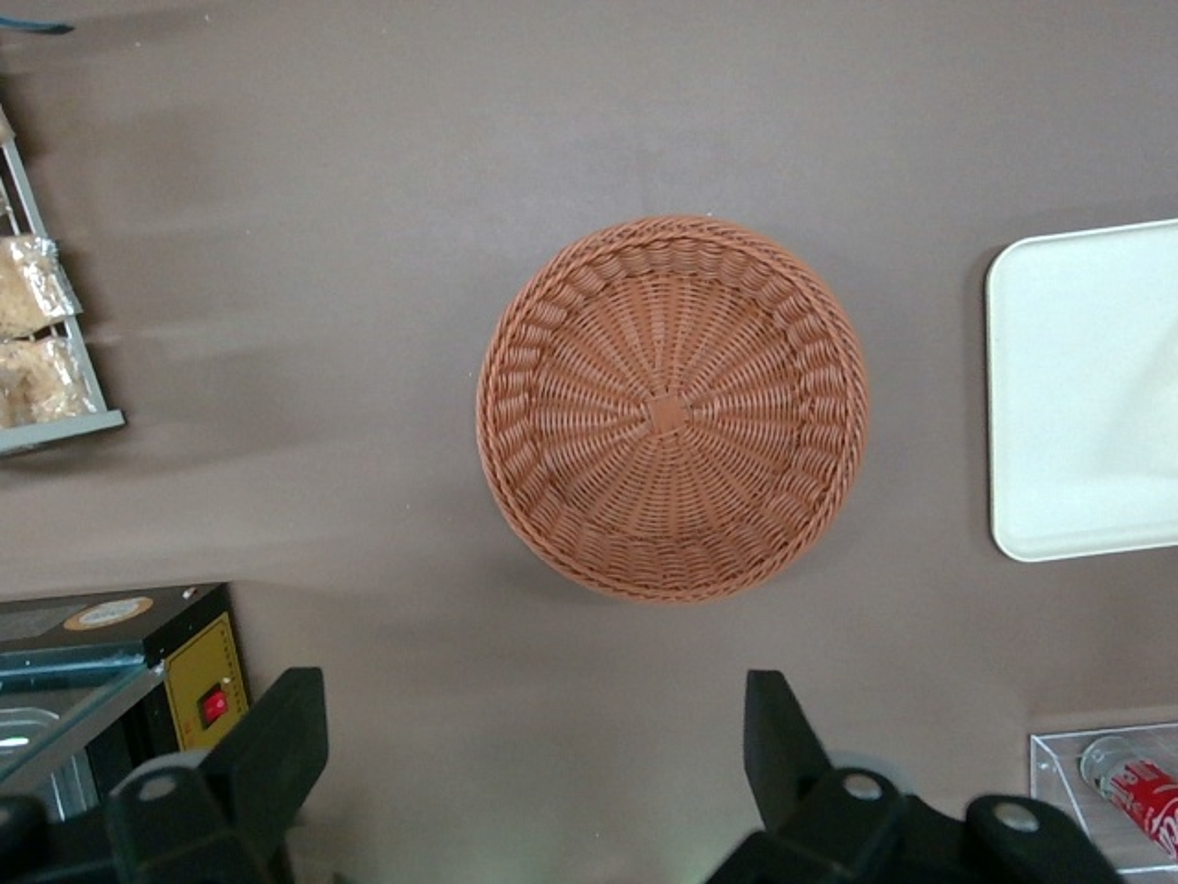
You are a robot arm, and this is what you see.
**Horizontally in the photo, is the path from the tray seen at (1081, 304) to the reddish-brown woven basket seen at (672, 387) to the right or to the left?**
Left

**Looking at this image, is the reddish-brown woven basket seen at (672, 387) too wide for a gripper whose fingers open to 55 cm? Write 1 for yes and 0 for no.**
0

